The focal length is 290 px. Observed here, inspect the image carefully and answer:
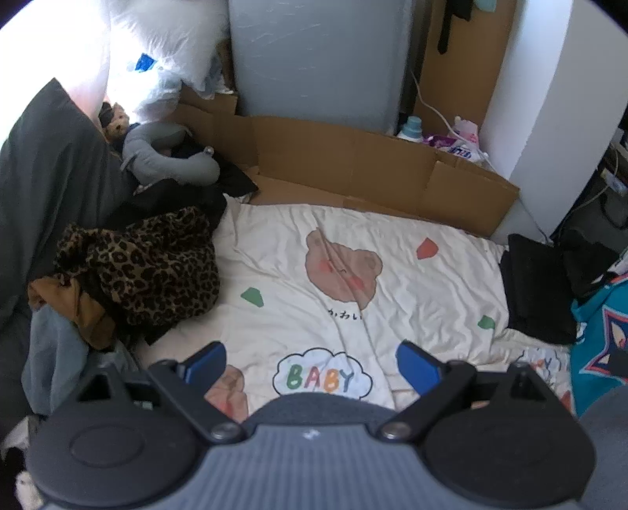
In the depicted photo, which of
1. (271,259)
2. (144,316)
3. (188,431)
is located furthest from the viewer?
(271,259)

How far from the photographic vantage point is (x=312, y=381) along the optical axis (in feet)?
1.651

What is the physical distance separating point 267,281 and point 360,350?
0.838 feet

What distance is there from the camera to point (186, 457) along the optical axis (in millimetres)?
44

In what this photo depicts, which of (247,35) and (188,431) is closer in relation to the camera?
(188,431)

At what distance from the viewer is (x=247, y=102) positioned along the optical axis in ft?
2.650

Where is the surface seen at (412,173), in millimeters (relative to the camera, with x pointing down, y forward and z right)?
(-256, 764, 272)

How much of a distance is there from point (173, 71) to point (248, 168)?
1.350ft

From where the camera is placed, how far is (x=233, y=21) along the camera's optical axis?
59.8 centimetres

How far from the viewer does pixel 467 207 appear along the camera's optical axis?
0.741m

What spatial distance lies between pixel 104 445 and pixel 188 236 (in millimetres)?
589

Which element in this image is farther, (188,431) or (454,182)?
(454,182)

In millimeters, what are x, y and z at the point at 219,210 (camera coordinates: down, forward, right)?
(-146, 747, -259)

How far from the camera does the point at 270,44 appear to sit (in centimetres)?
63.8

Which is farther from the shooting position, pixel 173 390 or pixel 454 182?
pixel 454 182

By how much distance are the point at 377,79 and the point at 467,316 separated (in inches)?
26.04

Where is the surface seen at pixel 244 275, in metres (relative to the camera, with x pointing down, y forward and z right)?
(0.026, 0.656, -0.165)

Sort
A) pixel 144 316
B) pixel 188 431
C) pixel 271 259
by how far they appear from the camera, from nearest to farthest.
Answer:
pixel 188 431, pixel 144 316, pixel 271 259

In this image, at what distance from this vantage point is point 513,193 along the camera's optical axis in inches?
24.34

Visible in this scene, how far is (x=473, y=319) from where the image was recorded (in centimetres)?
57.8

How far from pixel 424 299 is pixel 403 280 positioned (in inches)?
2.63

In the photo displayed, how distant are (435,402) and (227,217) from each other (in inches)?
30.18

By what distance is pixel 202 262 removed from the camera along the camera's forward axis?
569 millimetres
